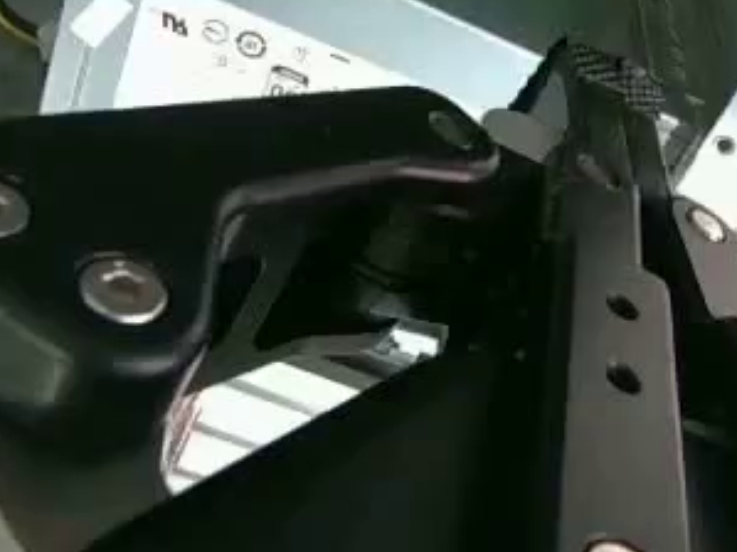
between the spot at pixel 232,139 and the spot at pixel 156,55 which is further from camera
The spot at pixel 156,55
the spot at pixel 301,75 or the spot at pixel 590,338 nearer to camera
The spot at pixel 590,338
The spot at pixel 361,215 or the spot at pixel 553,405: which one is farther away from the camera?
The spot at pixel 361,215
Camera distance of the spot at pixel 511,119 (mm)?
138 millimetres
Now find how far the spot at pixel 553,405 is from the spot at pixel 361,215. Use mm.
36 millimetres
